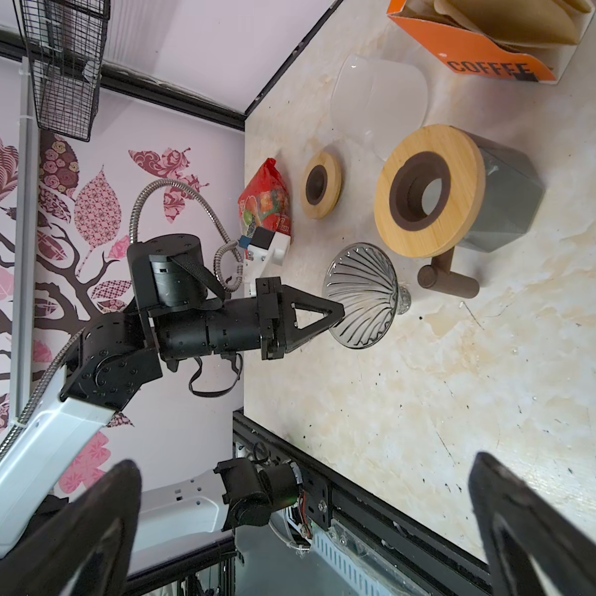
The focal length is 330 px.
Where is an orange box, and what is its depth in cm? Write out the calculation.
Position in the image: (471, 54)
Opposite edges: (401, 28), (563, 71)
Size in pixels = √((563 - 401)² + (71 - 28)²) = 168 px
True size ≈ 14.5 cm
Depth = focal length · true size / size in pixels = 330 · 14.5 / 168 = 28.5 cm
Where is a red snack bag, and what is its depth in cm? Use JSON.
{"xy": [262, 201], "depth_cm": 65.6}
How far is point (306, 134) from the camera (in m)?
0.62
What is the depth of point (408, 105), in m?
0.38
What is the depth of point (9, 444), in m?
0.33
